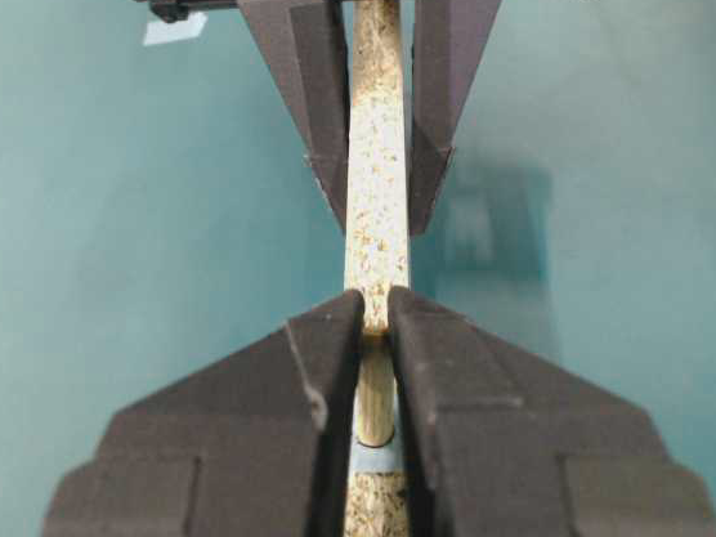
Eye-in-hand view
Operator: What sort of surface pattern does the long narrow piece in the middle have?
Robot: It is pale cream with scattered golden-brown speckles.
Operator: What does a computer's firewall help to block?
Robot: Unauthorized network traffic
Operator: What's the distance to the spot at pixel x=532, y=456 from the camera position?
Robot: It's roughly 83 mm from the lens.
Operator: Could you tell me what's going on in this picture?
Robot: Dark gripper fingers at the top and bottom of the view are positioned around a long, narrow, speckled piece above a teal surface.
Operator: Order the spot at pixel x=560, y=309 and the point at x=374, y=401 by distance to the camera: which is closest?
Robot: The point at x=374, y=401 is nearer the lens.
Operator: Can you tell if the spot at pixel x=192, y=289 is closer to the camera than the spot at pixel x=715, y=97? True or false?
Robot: true
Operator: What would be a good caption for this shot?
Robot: A speckled, narrow piece runs between dark gripper fingers over a teal background.
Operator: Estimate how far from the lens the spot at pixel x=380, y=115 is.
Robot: That's 231 mm.
